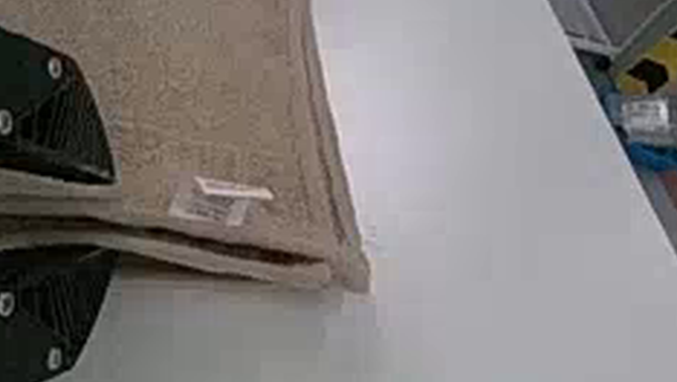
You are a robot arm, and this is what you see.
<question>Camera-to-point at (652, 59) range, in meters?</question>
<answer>2.192</answer>
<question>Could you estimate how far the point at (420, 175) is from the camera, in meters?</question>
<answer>0.331</answer>
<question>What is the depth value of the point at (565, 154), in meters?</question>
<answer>0.403</answer>
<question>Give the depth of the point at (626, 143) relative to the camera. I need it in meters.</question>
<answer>2.036</answer>
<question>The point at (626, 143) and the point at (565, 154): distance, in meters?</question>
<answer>1.814</answer>
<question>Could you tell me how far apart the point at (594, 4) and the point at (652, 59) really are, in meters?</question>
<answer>0.355</answer>
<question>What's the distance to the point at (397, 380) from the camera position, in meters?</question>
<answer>0.258</answer>
